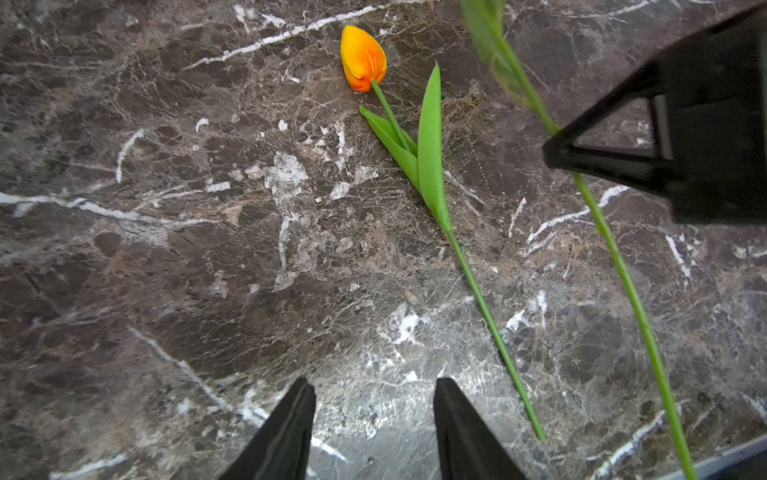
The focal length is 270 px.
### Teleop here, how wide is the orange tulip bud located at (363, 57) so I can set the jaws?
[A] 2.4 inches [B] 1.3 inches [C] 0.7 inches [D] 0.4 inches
B

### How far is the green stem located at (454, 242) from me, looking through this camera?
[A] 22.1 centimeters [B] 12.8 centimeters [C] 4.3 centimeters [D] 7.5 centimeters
A

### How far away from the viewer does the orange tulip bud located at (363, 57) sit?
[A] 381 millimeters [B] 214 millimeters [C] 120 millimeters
B

